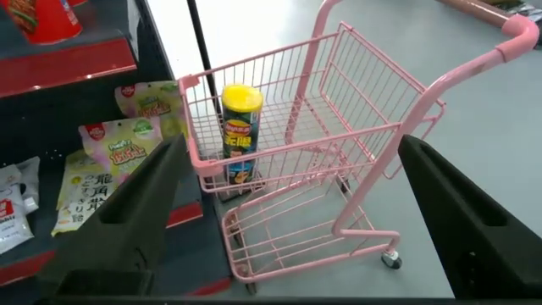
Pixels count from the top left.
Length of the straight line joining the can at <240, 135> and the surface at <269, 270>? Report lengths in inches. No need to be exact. approximately 28 in
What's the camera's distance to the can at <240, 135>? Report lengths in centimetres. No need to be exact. approximately 49 cm
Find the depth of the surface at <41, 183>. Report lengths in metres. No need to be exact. approximately 0.73 m
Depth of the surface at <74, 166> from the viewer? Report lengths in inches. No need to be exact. approximately 29 in
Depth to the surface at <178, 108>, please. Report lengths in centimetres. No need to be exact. approximately 71 cm
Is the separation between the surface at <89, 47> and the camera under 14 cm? no
